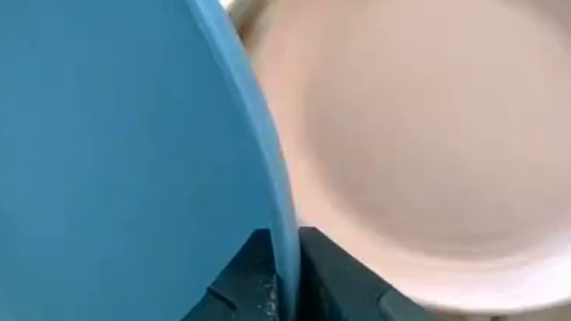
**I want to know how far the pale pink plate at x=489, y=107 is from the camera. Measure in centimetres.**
25.5 cm

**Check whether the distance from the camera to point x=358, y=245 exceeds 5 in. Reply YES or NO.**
YES

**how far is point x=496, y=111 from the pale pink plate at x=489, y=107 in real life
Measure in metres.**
0.004 m

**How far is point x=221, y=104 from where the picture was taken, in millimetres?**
105 mm

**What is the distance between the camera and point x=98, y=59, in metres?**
0.123 m

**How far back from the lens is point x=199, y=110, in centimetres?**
11.0 cm

